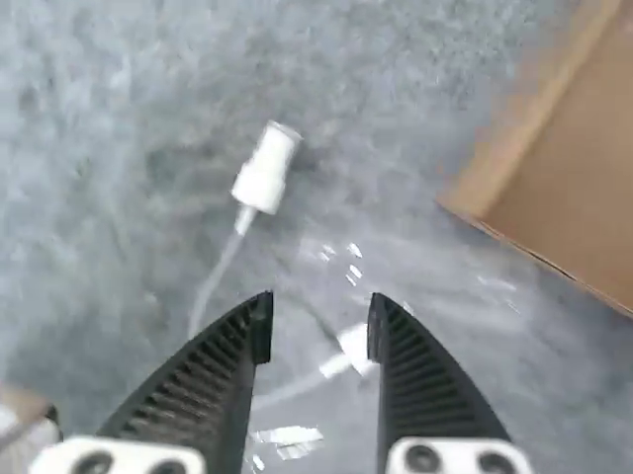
- What distance is pixel [348, 358] from the camera at in millimetres?
- 244 millimetres.
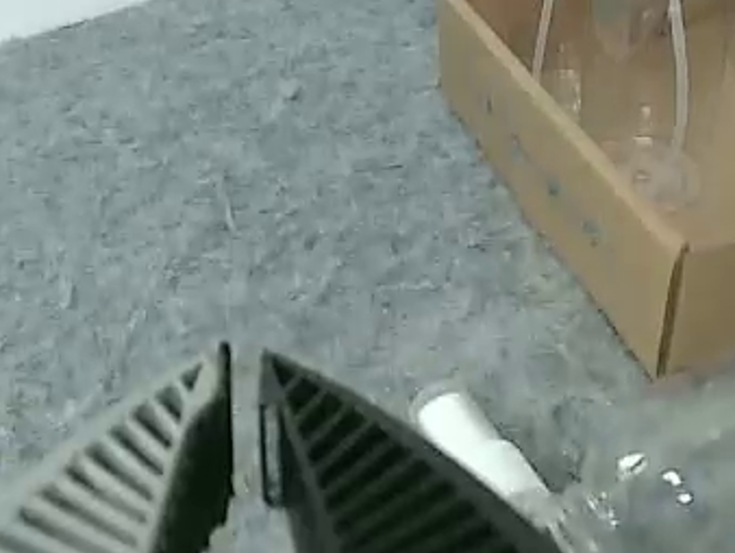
- What distance is pixel [559, 292] from the camera at in millimetres?
- 262 millimetres.
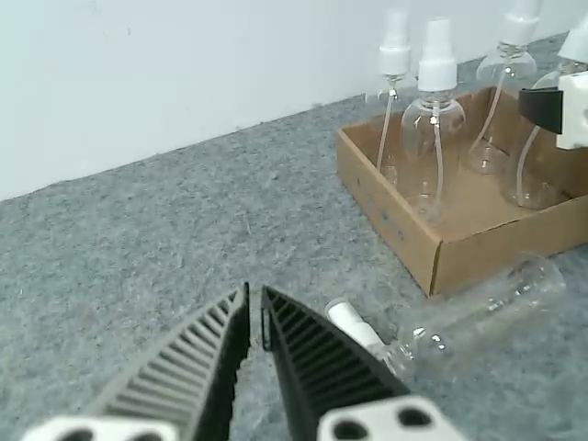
- What distance is pixel [551, 181] from the camera at in millimetres?
- 283 millimetres.
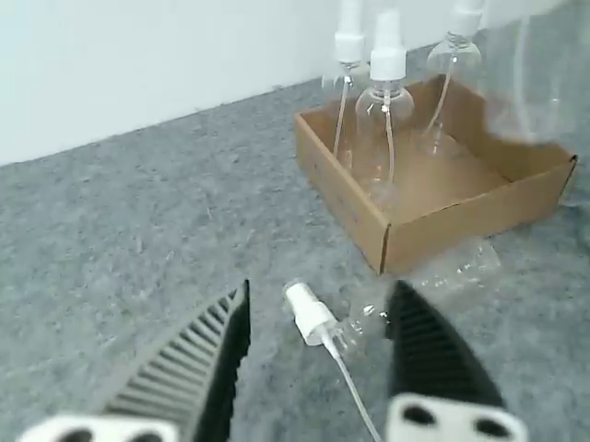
- What distance is pixel [278, 226] from the camera at in millimetres?
- 288 millimetres.
